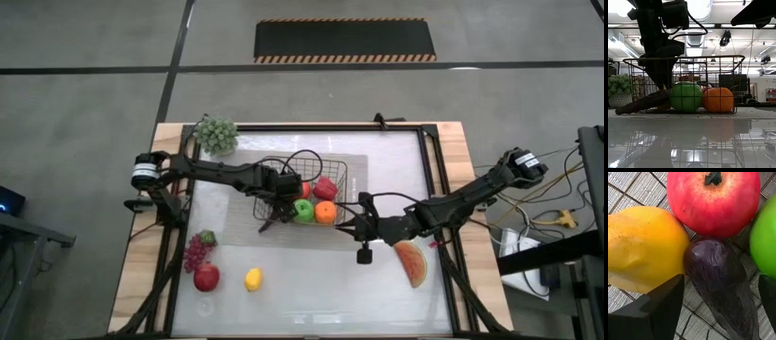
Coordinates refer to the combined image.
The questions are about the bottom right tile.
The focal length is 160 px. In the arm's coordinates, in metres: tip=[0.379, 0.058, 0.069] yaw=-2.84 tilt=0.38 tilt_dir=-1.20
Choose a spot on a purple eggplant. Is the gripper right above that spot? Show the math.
Purple eggplant: at (720, 281)
Going straight down, the gripper lands at: (722, 280)
Offset right in the image ≈ -0.001 m
Offset up in the image ≈ 0.000 m
Image right, in the arm's axes = (cos(yaw), sin(yaw)) = (cos(-2.84), sin(-2.84)) = (-0.955, -0.297)
Image up, in the arm's axes = (-sin(yaw), cos(yaw)) = (0.297, -0.955)
Move = offset right * image right + offset up * image up = -0.001 * (-0.955, -0.297) + 0.000 * (0.297, -0.955) = (0.001, 0.000) m
New position = tip + move = (0.379, 0.058) + (0.001, 0.000) = (0.380, 0.058) m
Distance to move = sqrt(0.001^2 + 0.000^2) = 0.001 m
Lined up (within 0.02 m)? 0.001 < 0.02, so yes
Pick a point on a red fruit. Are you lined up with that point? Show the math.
Red fruit: at (713, 195)
Going straight down, the gripper lands at: (722, 280)
Offset right in the image ≈ -0.005 m
Offset up in the image ≈ 0.054 m
Image right, in the arm's axes = (cos(yaw), sin(yaw)) = (cos(-2.84), sin(-2.84)) = (-0.955, -0.297)
Image up, in the arm's axes = (-sin(yaw), cos(yaw)) = (0.297, -0.955)
Move = offset right * image right + offset up * image up = -0.005 * (-0.955, -0.297) + 0.054 * (0.297, -0.955) = (0.021, -0.050) m
New position = tip + move = (0.379, 0.058) + (0.021, -0.050) = (0.400, 0.008) m
Distance to move = sqrt(0.021^2 + (-0.050)^2) = 0.054 m
Lined up (within 0.02 m)? 0.054 >= 0.02, so no
